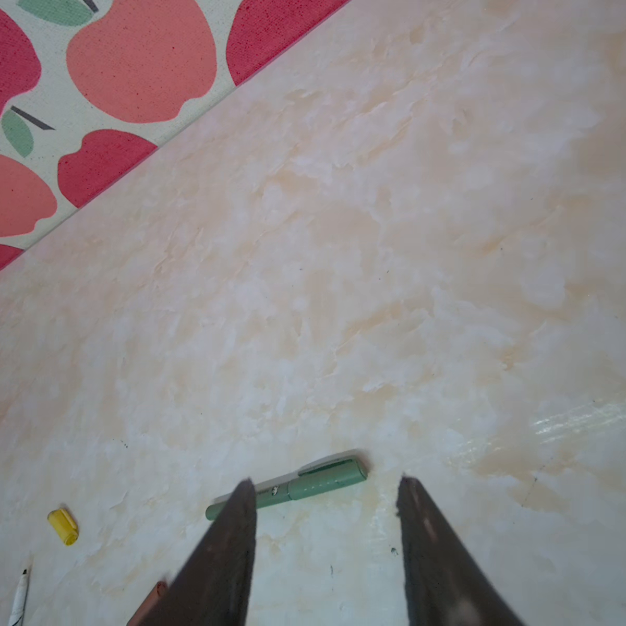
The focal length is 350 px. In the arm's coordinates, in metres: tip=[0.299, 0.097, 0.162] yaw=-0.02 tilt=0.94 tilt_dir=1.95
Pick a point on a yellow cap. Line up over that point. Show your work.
Yellow cap: pixel (61, 522)
Spot straight below the gripper: (435, 465)
Offset right in the image ≈ -0.365 m
Offset up in the image ≈ -0.055 m
Image right, in the arm's axes = (cos(yaw), sin(yaw)) = (cos(-0.02), sin(-0.02)) = (1.000, -0.020)
Image up, in the arm's axes = (-sin(yaw), cos(yaw)) = (0.020, 1.000)
Move = offset right × image right + offset up × image up = -0.365 × (1.000, -0.020) + (-0.055) × (0.020, 1.000) = (-0.366, -0.048) m
New position = tip + move = (0.299, 0.097) + (-0.366, -0.048) = (-0.067, 0.049) m
Length of the move = √((-0.366)² + (-0.048)²) = 0.369 m
Lined up before the move (within 0.02 m)? 0.369 ≥ 0.02, so no
